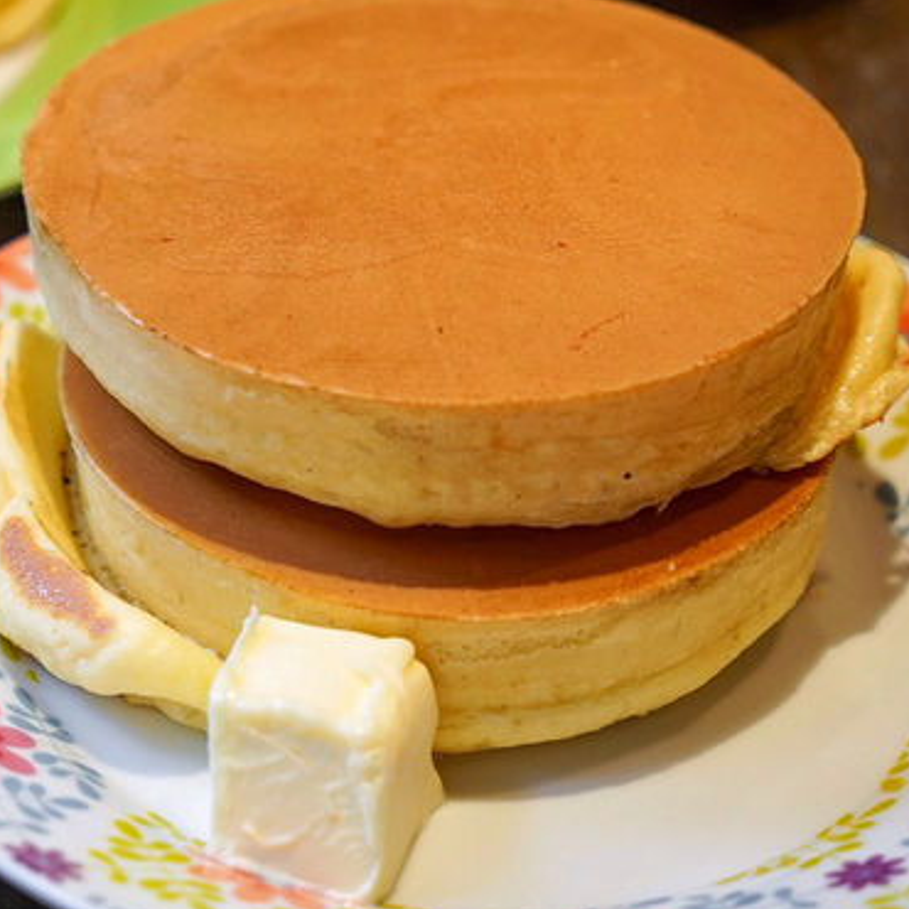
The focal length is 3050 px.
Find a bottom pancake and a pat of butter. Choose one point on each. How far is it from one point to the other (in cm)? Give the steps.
Bottom pancake: at (453, 583), depth ≈ 44.0 cm
Pat of butter: at (323, 755), depth ≈ 42.0 cm
Offset in the image plane ≈ 2.9 cm
Depth offset = 44.0 - 42.0 = 2.0 cm
Distance = sqrt(offset in the image plane^2 + depth offset^2) = sqrt(2.9^2 + 2.0^2) = 3.5 cm
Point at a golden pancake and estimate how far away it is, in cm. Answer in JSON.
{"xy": [443, 241], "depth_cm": 45.2}
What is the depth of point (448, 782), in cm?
44.9
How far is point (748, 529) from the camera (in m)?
0.451
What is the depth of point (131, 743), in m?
0.455
